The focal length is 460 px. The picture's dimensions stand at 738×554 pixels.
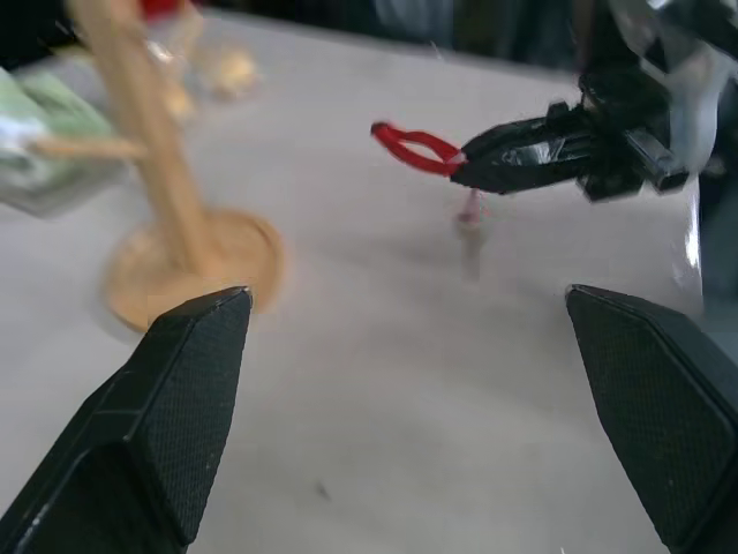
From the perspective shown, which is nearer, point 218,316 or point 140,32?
point 218,316

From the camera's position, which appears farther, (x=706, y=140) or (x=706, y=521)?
(x=706, y=140)

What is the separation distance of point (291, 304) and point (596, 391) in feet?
0.833

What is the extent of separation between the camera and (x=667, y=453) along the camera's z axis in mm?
67

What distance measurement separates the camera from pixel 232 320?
0.089 metres

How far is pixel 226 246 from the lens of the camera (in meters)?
0.355

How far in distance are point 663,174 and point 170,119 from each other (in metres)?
0.264

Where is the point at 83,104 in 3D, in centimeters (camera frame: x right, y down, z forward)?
(-27.8, -17.0, 43.8)

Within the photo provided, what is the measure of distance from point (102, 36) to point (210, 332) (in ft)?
0.720

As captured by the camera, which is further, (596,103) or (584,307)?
(596,103)

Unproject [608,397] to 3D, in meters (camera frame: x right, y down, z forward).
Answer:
(0.045, 0.022, 0.085)

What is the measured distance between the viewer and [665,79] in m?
0.203

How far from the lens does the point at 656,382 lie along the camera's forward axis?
0.070m

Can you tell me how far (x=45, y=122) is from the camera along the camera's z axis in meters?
0.407

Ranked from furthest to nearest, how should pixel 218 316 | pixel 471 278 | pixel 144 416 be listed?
1. pixel 471 278
2. pixel 218 316
3. pixel 144 416

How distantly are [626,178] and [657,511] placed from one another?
206mm

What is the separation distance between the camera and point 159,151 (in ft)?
0.905

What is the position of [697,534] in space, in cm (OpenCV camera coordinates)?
(4.5, 3.5, 6.1)

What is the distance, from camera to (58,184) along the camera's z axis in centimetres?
41.9

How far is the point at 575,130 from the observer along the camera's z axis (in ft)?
0.729

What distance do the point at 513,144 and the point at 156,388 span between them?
0.199m

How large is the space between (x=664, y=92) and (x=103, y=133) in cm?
45.3

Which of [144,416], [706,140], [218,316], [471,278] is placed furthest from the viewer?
[471,278]
